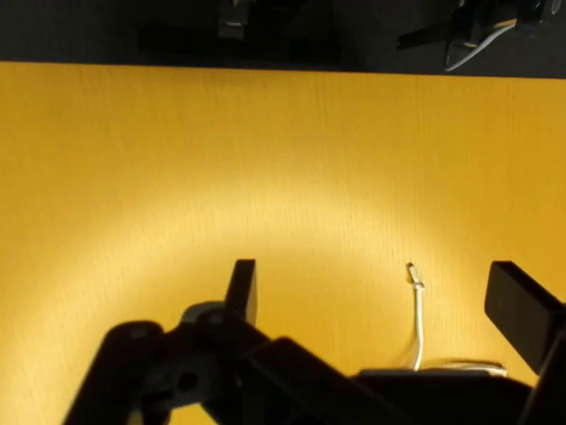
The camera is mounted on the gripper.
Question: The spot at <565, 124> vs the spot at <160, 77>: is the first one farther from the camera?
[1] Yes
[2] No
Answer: 1

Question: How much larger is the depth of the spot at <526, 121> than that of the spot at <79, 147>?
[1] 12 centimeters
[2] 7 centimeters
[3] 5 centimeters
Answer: 2

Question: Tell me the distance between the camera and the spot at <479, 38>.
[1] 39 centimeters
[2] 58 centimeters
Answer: 1

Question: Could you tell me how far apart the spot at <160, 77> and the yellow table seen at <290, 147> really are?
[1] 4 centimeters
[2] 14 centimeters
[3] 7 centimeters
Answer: 2

